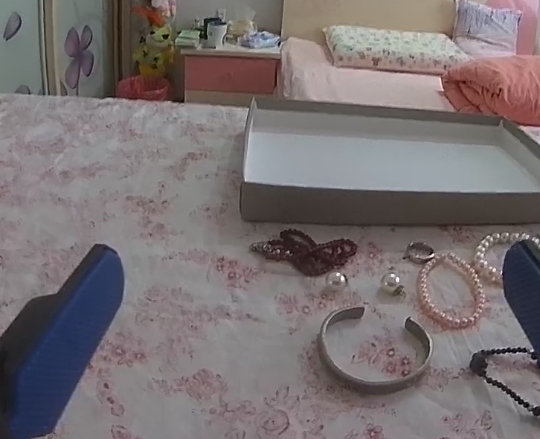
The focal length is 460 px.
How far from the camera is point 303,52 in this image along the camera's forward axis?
6.617 feet

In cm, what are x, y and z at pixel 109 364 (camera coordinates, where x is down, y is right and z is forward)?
(8.4, -8.9, 23.6)

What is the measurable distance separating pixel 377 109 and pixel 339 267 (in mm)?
272

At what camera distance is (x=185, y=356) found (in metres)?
0.248

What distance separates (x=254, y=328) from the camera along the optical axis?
270 millimetres

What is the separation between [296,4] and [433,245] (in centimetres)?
208.7

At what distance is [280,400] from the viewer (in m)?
0.227

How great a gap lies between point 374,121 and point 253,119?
14.5 centimetres

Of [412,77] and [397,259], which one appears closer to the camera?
[397,259]

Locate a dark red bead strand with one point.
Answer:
[305,251]

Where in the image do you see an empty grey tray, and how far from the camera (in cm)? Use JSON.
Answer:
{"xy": [416, 204], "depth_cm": 35.5}

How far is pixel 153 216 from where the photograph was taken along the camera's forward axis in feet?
1.187

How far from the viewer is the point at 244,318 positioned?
27.7cm

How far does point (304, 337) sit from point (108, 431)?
0.410 ft

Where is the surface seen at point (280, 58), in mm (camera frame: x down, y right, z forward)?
(-743, 44, 2029)

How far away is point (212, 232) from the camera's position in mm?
349

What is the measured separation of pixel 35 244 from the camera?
1.026 ft

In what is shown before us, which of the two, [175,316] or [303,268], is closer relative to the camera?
[175,316]

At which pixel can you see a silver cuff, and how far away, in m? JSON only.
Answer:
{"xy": [375, 349], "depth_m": 0.259}

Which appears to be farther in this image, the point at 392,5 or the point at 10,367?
the point at 392,5
